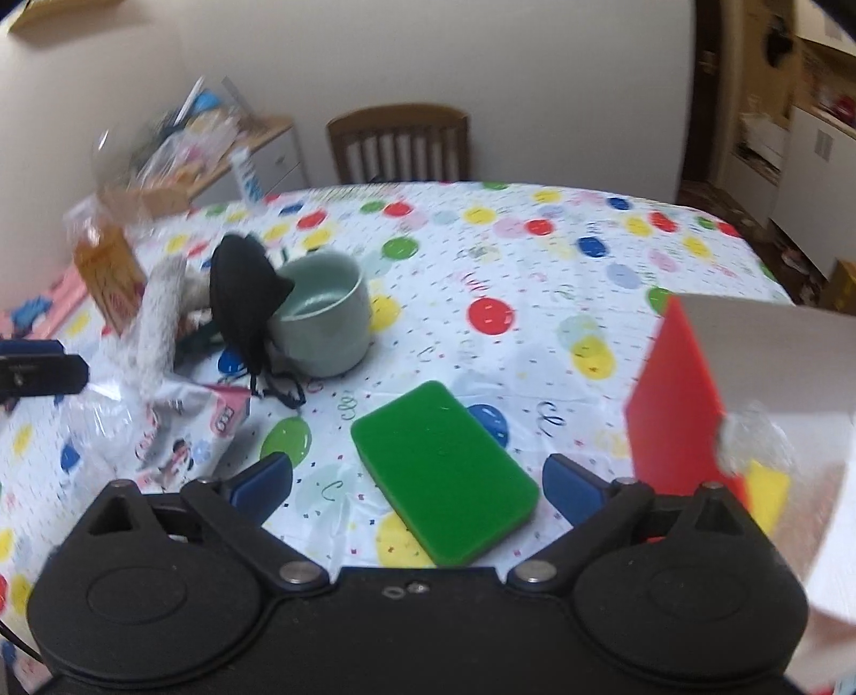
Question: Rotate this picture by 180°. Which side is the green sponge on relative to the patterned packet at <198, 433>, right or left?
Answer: left

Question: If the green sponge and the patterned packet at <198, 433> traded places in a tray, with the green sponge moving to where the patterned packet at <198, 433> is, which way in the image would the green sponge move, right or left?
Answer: left

